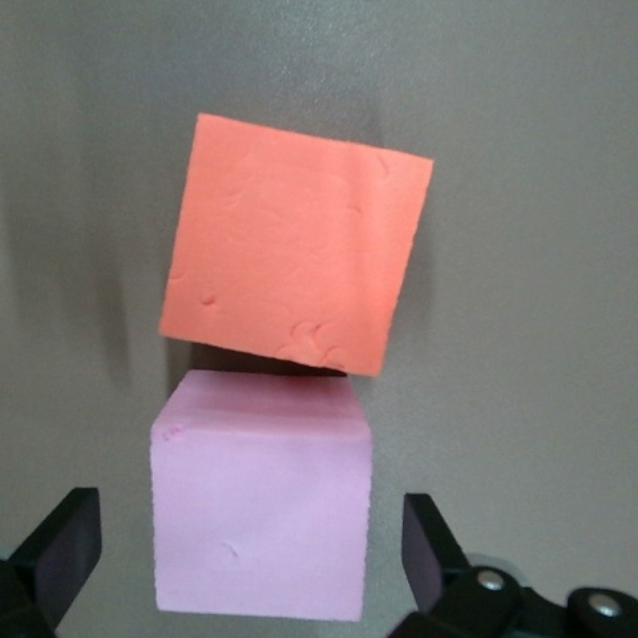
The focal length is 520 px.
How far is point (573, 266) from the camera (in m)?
0.195
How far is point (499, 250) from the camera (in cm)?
19.4
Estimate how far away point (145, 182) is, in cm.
19.1
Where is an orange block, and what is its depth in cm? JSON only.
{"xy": [297, 229], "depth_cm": 13.4}
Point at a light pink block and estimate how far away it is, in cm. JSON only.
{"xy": [261, 457], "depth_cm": 14.3}
